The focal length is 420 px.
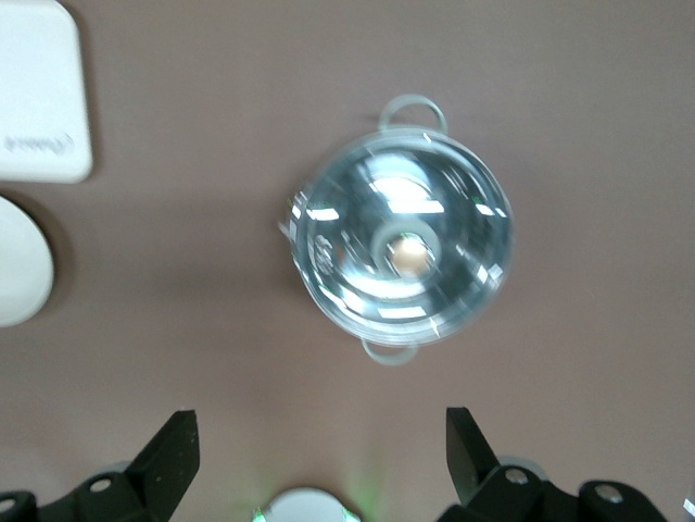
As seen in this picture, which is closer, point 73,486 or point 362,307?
point 362,307

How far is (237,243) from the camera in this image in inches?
23.71

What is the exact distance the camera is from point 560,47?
1.753 feet

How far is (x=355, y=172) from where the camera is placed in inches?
20.27

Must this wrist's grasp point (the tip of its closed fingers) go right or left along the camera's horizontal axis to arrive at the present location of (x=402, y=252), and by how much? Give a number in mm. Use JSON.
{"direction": "right", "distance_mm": 63}

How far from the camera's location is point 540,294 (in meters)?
0.626

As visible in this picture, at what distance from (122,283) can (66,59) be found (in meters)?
0.302

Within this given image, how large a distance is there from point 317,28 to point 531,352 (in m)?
0.557

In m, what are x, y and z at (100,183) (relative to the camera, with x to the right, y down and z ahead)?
(-0.346, -0.110, 0.577)

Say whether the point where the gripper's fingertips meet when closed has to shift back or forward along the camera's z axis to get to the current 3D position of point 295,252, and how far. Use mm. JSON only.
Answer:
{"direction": "forward", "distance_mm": 327}

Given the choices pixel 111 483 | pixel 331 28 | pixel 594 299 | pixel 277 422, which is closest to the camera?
pixel 111 483

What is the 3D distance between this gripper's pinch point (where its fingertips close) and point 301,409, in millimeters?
548

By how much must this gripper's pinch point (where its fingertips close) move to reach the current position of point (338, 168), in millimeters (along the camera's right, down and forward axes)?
(-3, -167, 312)

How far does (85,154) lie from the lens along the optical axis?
56.0 cm

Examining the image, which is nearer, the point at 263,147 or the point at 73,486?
the point at 263,147

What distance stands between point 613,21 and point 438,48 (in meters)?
0.222

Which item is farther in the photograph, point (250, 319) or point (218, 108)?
point (250, 319)

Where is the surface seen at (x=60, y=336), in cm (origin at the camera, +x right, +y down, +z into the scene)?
(-44.6, 11.3, 64.0)

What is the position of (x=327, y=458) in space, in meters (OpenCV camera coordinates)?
(-0.038, 0.329, 0.703)

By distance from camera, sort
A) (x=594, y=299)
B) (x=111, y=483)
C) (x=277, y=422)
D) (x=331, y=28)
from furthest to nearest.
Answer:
(x=277, y=422)
(x=594, y=299)
(x=331, y=28)
(x=111, y=483)

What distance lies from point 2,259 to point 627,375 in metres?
0.959

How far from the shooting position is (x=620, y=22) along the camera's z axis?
0.527m

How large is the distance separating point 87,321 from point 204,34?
17.61 inches

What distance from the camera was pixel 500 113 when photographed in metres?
0.556

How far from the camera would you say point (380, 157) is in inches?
19.96

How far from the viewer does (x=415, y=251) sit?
1.385ft

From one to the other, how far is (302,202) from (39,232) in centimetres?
38.5
